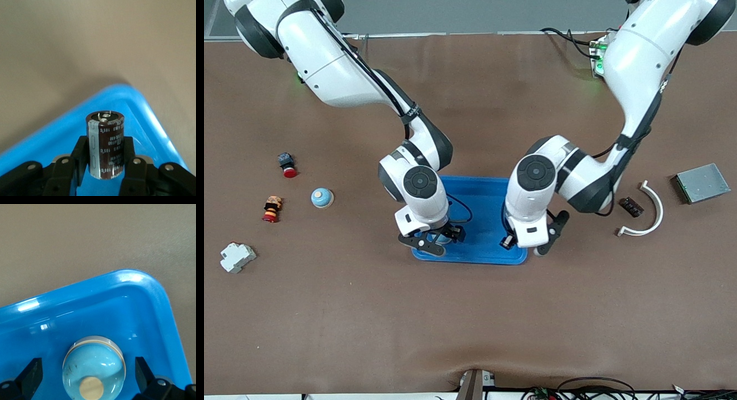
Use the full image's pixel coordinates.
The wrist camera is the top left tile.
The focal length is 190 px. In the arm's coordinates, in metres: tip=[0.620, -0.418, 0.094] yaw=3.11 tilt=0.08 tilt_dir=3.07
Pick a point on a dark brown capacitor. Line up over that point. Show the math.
Dark brown capacitor: at (105, 142)
Spot straight below the gripper: (105, 153)
Gap right in the image: about -0.001 m
Gap up in the image: about 0.022 m
Image right, in the arm's axes = (cos(yaw), sin(yaw)) = (cos(3.11), sin(3.11)) = (-1.000, 0.032)
Image up, in the arm's axes = (-sin(yaw), cos(yaw)) = (-0.032, -1.000)
Move = gap right * image right + gap up * image up = -0.001 * (-1.000, 0.032) + 0.022 * (-0.032, -1.000) = (0.000, -0.022) m
Goal = tip + move = (0.620, -0.418) + (0.000, -0.022) = (0.620, -0.440) m
Length of the move = sqrt(0.000^2 + (-0.022)^2) = 0.022 m
Lined up before moving (within 0.02 m)? 0.022 >= 0.02, so no
